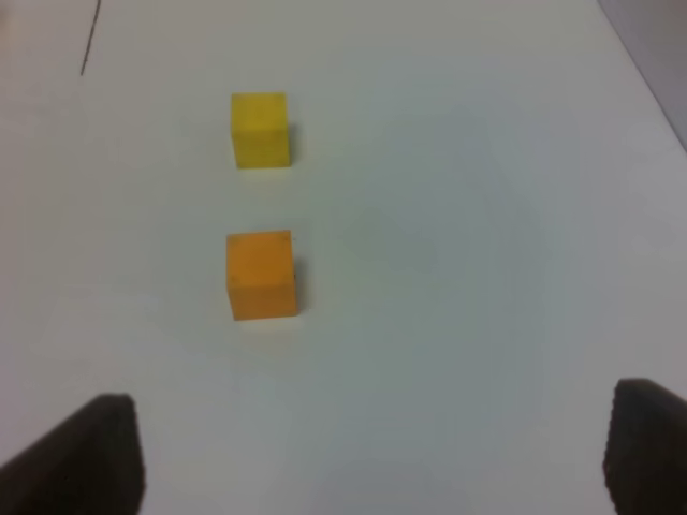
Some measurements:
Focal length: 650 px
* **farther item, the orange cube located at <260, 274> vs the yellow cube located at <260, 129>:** the yellow cube
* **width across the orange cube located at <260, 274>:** 3.9 centimetres
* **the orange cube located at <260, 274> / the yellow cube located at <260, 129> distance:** 12.7 centimetres
